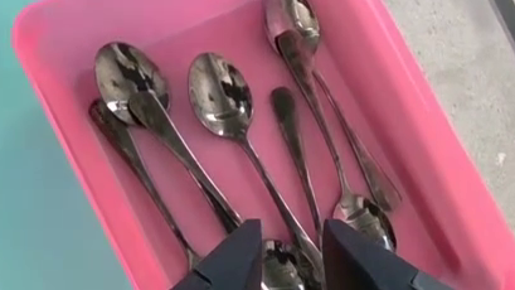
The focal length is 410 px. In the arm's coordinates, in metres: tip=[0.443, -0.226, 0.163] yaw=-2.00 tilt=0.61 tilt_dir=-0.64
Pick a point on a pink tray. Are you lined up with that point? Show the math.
Pink tray: at (179, 5)
Going straight down, the gripper lands at: (247, 262)
Gap right in the picture ≈ -0.046 m
Gap up in the picture ≈ 0.146 m
Picture right, in the arm's axes = (cos(yaw), sin(yaw)) = (cos(-2.00), sin(-2.00)) = (-0.416, -0.909)
Picture up, in the arm's axes = (-sin(yaw), cos(yaw)) = (0.909, -0.416)
Move = gap right × picture right + gap up × picture up = -0.046 × (-0.416, -0.909) + 0.146 × (0.909, -0.416) = (0.152, -0.019) m
Target = tip + move = (0.443, -0.226) + (0.152, -0.019) = (0.595, -0.245) m
Distance to move = √(0.152² + (-0.019)²) = 0.153 m
Lined up (within 0.02 m)? 0.153 ≥ 0.02, so no
